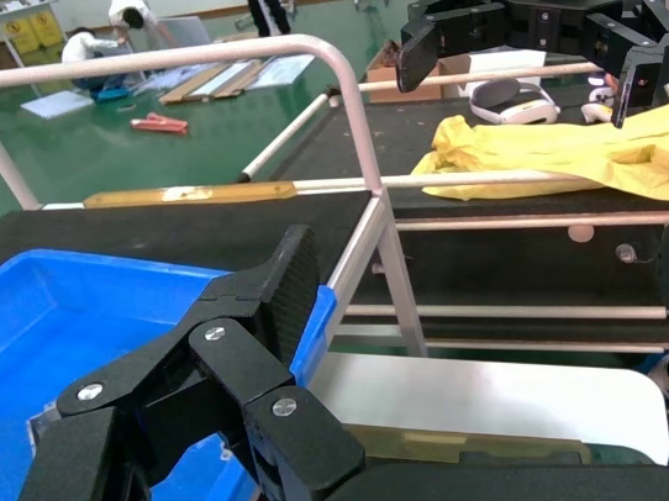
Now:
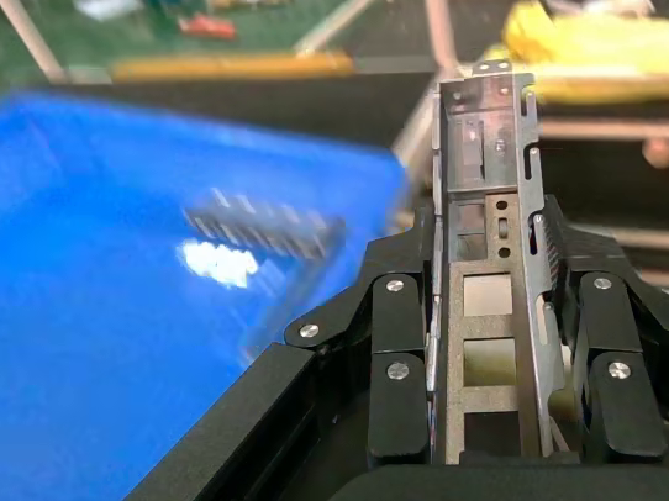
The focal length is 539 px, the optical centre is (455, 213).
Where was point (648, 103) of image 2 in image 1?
[556, 195]
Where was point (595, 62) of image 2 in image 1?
[507, 167]
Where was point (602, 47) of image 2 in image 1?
[513, 154]
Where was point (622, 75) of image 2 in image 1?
[529, 178]
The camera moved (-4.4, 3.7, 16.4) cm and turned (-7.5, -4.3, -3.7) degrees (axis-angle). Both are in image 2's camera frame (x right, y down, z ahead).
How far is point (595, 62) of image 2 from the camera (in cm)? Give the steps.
Match in image 1: (507, 167)
Lens distortion: small
With the camera's turn undone = (507, 167) rotated by (7.5, 4.3, 3.7) degrees = (555, 99)
Shift in x = 555 - 595 = -40 px
Pixels from centre = 555 - 455 = 100 px
Depth = (focal length * move right - pixels from centre * move ahead) / shift = (539 * (-4.4) - 100 * 16.4) / (-40) = (-2371.6 - 1640) / (-40) = -4011.6 / (-40) = 100.3 cm
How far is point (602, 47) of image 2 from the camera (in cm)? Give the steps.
Match in image 1: (513, 154)
Lens distortion: small
With the camera's turn undone = (513, 154) rotated by (7.5, 4.3, 3.7) degrees = (562, 85)
Shift in x = 562 - 602 = -40 px
Pixels from centre = 562 - 455 = 107 px
Depth = (focal length * move right - pixels from centre * move ahead) / shift = (539 * (-4.4) - 107 * 16.4) / (-40) = (-2371.6 - 1754.8) / (-40) = -4126.4 / (-40) = 103.2 cm
